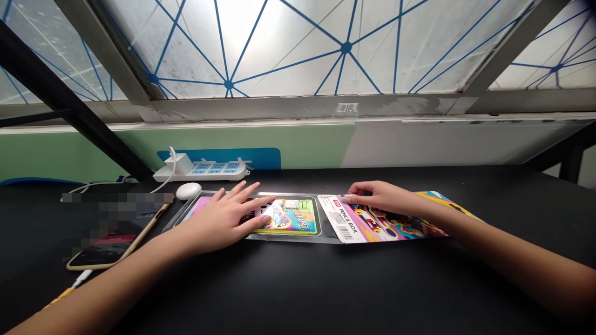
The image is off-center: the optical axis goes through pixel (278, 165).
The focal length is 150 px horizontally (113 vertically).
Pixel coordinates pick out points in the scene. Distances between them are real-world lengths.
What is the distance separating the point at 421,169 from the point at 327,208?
1.195 ft

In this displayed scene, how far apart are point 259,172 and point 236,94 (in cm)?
30.2

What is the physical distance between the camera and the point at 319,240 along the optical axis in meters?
0.213

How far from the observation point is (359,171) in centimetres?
44.5

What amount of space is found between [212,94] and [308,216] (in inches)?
16.83

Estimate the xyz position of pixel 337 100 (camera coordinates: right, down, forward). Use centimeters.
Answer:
(15.6, -22.8, 38.7)

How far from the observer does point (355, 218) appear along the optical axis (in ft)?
0.831

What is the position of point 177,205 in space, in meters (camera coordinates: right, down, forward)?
(-0.225, 0.116, 0.327)

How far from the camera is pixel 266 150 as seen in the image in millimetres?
414

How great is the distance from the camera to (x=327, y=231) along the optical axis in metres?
0.226

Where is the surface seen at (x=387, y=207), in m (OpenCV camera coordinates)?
(0.179, 0.091, 0.243)

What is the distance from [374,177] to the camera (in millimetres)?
440

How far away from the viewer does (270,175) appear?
472mm

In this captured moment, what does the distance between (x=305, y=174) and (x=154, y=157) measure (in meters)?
0.456

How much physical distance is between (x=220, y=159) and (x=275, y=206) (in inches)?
10.27

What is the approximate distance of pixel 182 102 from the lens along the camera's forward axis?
0.376 metres

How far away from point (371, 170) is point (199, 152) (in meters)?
0.511

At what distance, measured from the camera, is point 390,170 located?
17.02 inches
